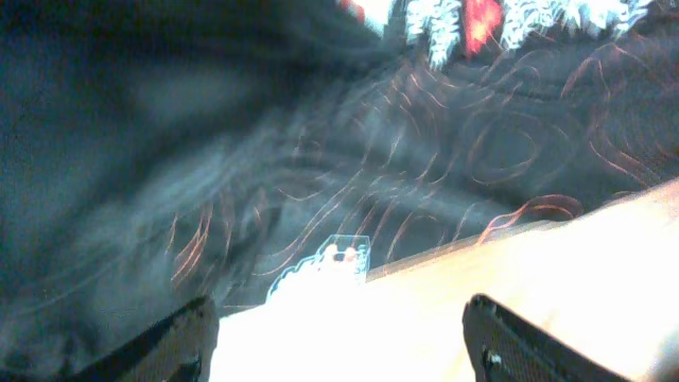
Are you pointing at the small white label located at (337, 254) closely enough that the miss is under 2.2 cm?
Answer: no
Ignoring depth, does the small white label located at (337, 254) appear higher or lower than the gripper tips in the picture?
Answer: higher
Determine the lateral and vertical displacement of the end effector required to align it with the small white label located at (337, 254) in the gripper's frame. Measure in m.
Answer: 0.001 m left, then 0.043 m down
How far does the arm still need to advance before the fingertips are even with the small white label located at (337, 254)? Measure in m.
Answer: 0.086 m
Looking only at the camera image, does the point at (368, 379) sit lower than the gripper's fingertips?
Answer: yes
